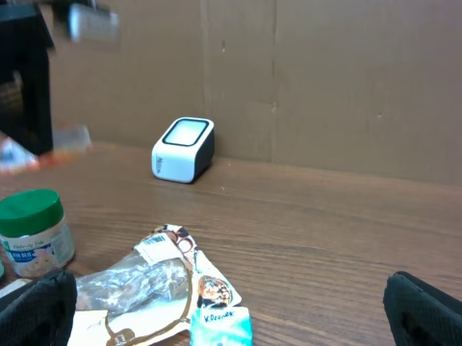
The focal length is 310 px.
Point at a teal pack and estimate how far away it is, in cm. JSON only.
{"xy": [219, 325], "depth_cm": 26.6}
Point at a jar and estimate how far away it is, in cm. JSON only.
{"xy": [27, 214], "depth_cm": 32.8}
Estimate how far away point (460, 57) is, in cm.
47.9
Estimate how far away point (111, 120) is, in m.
0.765
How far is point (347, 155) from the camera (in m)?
0.601
